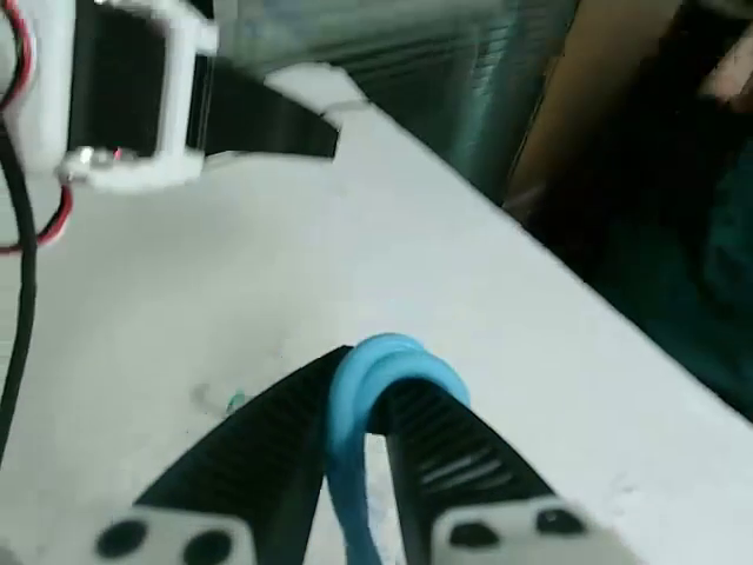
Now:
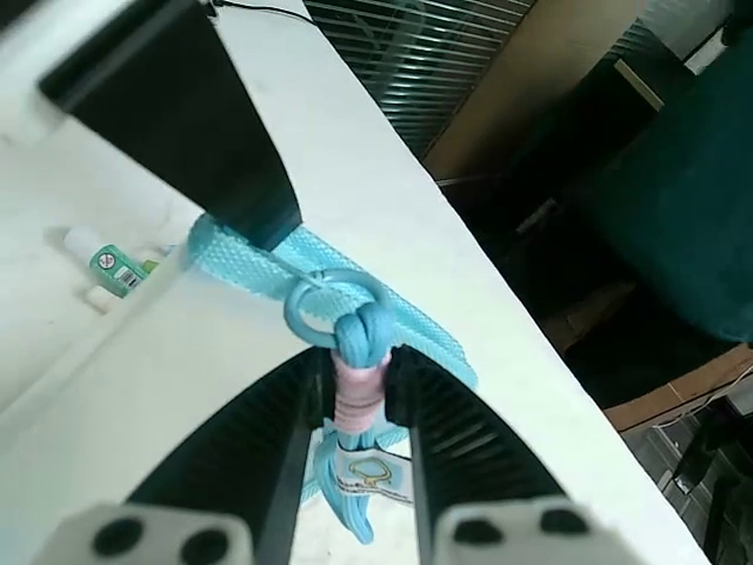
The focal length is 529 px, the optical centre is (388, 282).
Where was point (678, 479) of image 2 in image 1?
out of view
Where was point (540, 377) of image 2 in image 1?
[671, 401]
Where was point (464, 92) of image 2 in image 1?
[532, 102]
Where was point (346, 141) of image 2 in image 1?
[419, 215]
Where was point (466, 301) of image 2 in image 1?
[571, 340]
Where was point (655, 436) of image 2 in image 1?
out of view
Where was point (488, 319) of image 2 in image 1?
[599, 353]
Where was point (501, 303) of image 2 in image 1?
[610, 331]
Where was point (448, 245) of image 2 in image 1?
[540, 286]
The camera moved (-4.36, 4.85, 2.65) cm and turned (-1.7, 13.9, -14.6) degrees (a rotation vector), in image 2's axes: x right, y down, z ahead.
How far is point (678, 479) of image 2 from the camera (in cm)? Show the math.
Same point in image 1: out of view, so can't triangulate
Estimated depth ≈ 168.1 cm
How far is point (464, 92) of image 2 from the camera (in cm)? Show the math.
Same point in image 1: (532, 102)
Lens distortion: small
Without the rotation = (532, 102) rotated by (1.7, -13.9, 14.6) degrees = (443, 118)
Shift in y = 118 − 92 = 26 px
Pixels from centre = 118 − 282 = -164 px
Depth = (focal length × move down − pixels from centre × move ahead) / shift = (529 × 4.85 − (-164) × 2.65) / 26 = (2565.65 − (-434.6)) / 26 = 3000.25 / 26 = 115.4 cm
